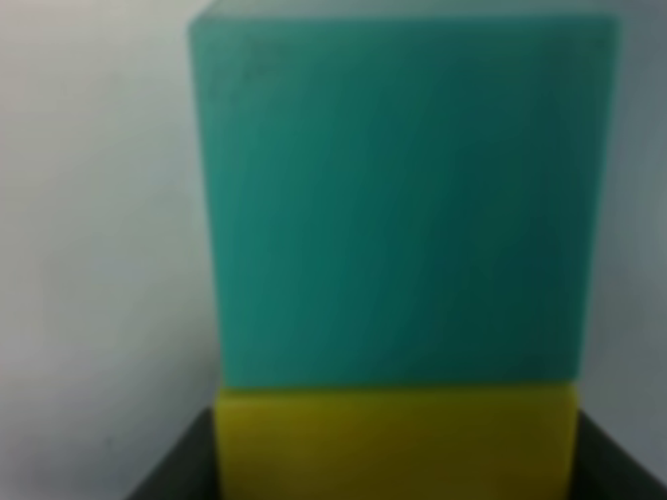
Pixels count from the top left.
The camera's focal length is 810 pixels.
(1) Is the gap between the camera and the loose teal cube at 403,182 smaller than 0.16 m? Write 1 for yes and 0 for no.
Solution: 1
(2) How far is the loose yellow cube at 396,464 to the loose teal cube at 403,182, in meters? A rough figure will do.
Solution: 0.04 m.
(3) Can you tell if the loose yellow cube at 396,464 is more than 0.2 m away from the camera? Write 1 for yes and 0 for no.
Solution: 0
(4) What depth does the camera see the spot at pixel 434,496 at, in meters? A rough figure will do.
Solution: 0.10 m.
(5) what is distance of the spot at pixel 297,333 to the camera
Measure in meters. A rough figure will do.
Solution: 0.09 m.
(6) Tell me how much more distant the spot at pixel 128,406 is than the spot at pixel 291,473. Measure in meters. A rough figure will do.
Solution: 0.03 m.
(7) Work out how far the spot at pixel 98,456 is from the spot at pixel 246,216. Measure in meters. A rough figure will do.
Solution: 0.04 m.
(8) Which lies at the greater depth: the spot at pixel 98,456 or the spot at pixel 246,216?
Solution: The spot at pixel 98,456.
